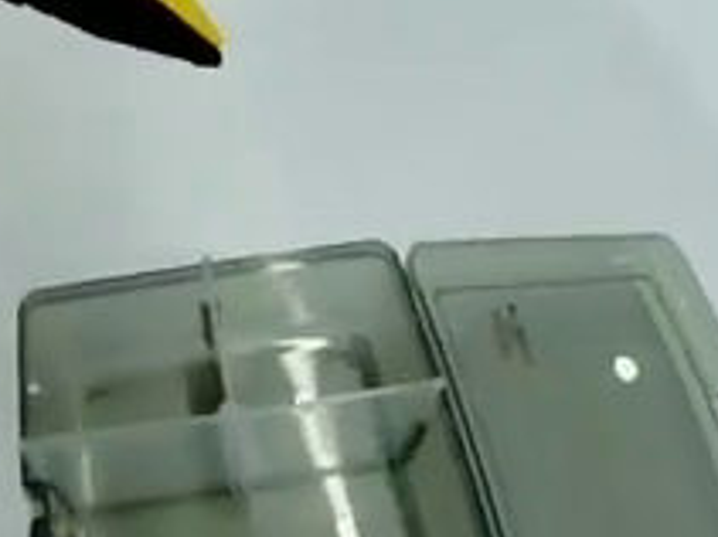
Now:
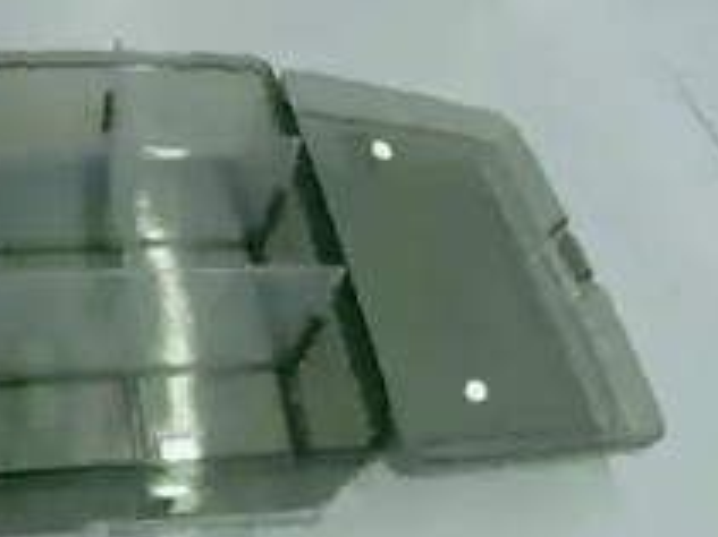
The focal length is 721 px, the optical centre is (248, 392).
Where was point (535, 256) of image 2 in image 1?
[709, 419]
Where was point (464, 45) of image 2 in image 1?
[599, 107]
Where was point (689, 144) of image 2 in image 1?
out of view
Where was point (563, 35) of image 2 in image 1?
[698, 63]
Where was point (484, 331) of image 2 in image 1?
out of view
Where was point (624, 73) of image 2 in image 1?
out of view
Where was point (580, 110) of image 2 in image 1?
out of view
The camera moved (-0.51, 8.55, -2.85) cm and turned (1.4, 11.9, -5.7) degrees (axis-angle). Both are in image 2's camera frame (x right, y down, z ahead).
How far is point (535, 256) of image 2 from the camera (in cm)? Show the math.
Same point in image 1: (709, 419)
Lens distortion: too large to triangulate
Depth by eye ≈ 26.5 cm
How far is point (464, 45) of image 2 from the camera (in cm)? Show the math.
Same point in image 1: (599, 107)
Lens distortion: too large to triangulate
Depth by eye ≈ 38.8 cm
